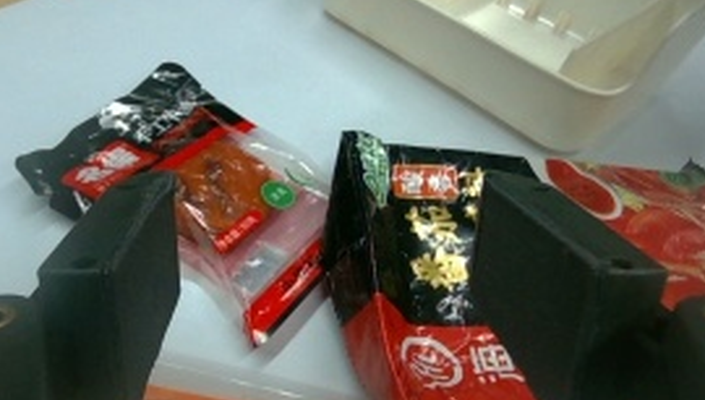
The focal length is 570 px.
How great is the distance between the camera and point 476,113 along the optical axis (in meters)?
0.37

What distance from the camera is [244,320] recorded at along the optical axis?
24.3cm

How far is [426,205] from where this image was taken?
11.15 inches

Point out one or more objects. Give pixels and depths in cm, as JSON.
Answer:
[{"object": "small black-and-red packet", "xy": [197, 186], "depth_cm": 26.4}, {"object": "large red-and-black packet", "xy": [419, 265], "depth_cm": 25.8}, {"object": "box", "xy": [536, 3], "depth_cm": 44.3}]

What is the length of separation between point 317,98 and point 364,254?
5.97 inches

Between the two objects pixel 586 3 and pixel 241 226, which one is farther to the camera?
pixel 586 3

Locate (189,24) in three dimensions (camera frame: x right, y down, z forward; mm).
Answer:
(-115, -123, 396)

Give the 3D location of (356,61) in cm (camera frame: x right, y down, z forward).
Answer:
(0.2, -9.3, 39.3)

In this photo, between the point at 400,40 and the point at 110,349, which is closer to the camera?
the point at 110,349

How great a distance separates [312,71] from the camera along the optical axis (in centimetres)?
37.7

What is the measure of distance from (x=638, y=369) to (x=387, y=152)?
0.22 meters

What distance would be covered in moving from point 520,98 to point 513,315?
0.26 m

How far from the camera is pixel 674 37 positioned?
0.31 m

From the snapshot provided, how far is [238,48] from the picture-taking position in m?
0.38

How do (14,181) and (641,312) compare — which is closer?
(641,312)

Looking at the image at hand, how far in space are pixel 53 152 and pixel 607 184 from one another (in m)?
0.28

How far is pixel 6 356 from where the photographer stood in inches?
2.20

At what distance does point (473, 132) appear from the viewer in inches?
14.11
